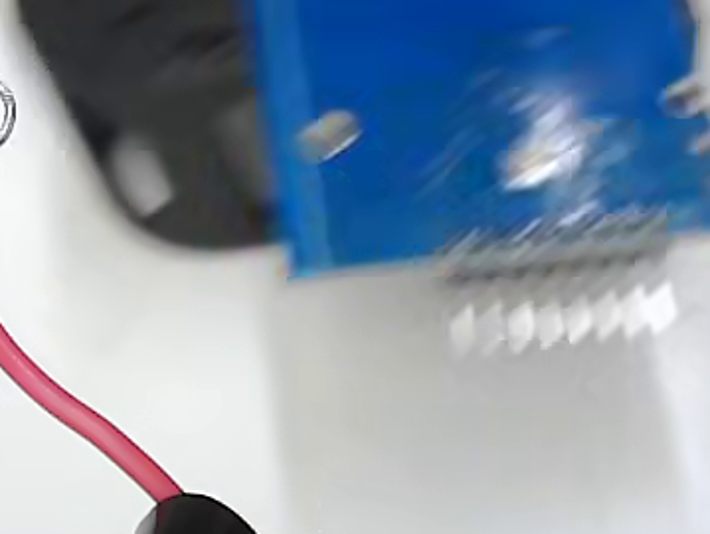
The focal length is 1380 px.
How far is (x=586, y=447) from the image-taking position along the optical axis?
0.291 m

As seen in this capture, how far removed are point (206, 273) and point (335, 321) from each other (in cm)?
3.4

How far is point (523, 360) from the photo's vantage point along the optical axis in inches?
11.90

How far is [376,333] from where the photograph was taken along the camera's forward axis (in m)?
0.309

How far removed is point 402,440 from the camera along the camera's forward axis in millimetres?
296

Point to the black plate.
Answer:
[131, 68]

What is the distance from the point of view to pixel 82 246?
32.8cm

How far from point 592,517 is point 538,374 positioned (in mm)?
35

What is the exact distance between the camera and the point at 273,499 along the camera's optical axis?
0.293 metres

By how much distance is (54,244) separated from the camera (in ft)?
1.081

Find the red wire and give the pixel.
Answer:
(12, 355)

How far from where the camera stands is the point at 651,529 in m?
0.280

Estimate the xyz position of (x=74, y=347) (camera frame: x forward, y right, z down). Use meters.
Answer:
(0.315, -0.066, 0.019)

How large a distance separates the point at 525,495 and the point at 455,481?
0.015 m

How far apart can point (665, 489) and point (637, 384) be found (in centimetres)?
2.6

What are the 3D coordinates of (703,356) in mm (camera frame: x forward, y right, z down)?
(298, 78, 20)

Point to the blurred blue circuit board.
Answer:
(477,28)
